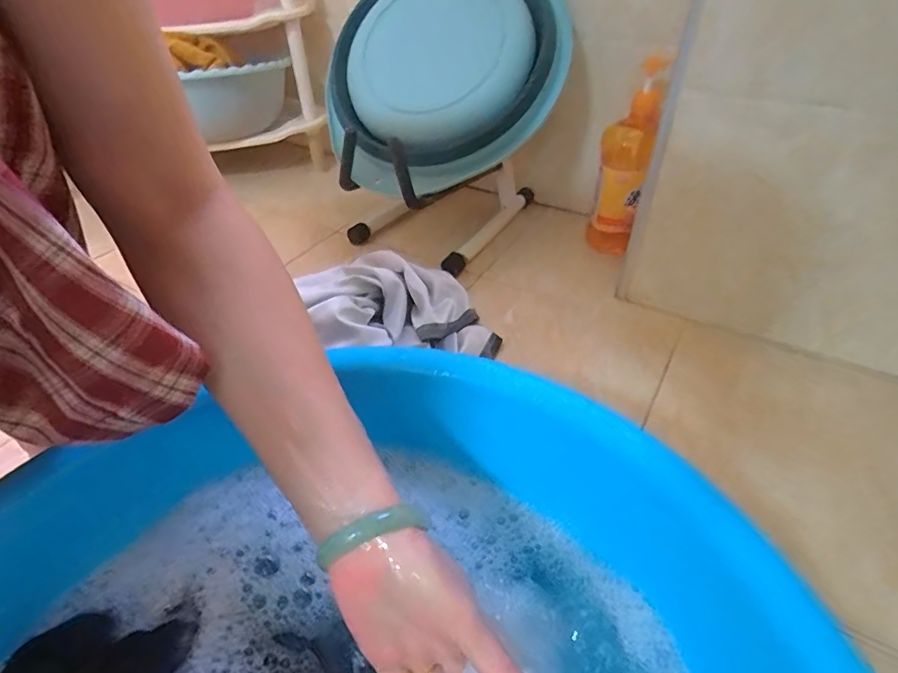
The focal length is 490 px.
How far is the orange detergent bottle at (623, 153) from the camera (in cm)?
74.1
